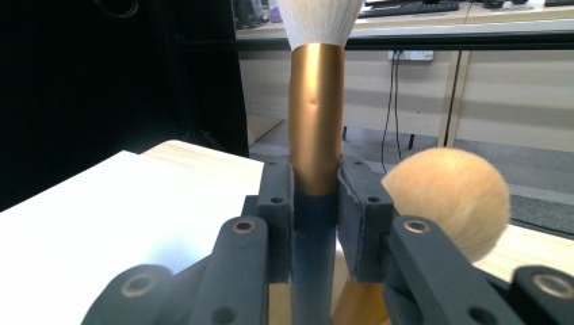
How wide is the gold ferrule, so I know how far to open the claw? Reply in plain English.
The gold ferrule: about 1.7 cm.
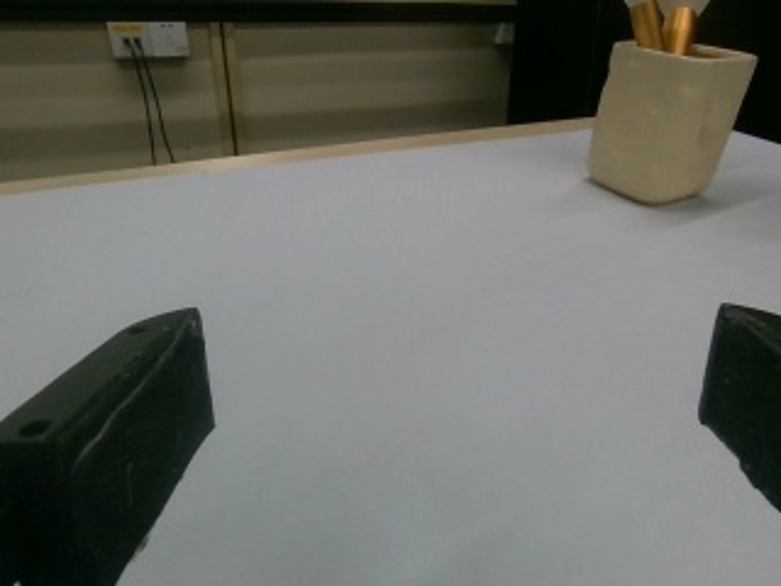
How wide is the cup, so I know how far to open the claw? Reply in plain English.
The cup: about 9.9 cm.
